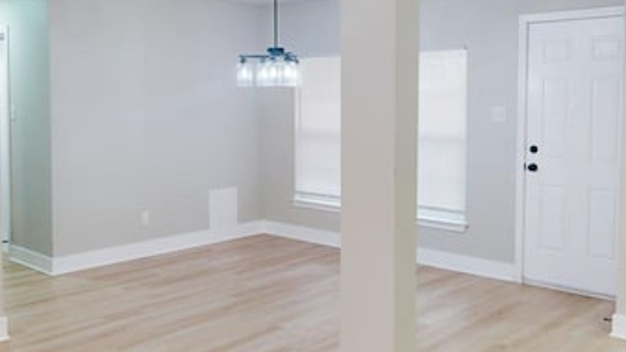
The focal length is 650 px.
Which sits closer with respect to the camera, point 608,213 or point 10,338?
point 10,338

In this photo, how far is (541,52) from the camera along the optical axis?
5.25 m

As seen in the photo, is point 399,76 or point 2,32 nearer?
point 399,76

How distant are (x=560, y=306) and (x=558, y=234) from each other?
645 millimetres

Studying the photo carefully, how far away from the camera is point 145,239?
6.19 meters

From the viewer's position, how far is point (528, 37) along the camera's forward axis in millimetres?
5294

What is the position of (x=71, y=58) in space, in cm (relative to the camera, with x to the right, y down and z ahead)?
(-212, -103, 548)

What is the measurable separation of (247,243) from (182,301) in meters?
2.05

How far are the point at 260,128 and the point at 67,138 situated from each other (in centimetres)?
238

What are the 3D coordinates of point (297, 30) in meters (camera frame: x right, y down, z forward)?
(-0.17, -1.56, 6.82)

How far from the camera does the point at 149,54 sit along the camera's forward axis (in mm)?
6095

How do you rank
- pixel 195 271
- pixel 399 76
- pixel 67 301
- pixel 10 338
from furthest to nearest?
1. pixel 195 271
2. pixel 67 301
3. pixel 10 338
4. pixel 399 76

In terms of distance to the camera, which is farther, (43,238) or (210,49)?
(210,49)

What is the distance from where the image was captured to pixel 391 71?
6.49 ft

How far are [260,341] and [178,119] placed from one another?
3041 mm

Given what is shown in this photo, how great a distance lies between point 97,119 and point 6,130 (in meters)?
1.00

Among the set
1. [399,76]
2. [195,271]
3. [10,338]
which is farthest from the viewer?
[195,271]

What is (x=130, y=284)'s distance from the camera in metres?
5.23

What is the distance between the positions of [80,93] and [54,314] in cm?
204

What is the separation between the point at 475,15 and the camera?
5552 millimetres

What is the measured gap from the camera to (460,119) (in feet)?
19.2

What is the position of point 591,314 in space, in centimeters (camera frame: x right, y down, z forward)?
(194, 96, 476)

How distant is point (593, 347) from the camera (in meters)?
4.12
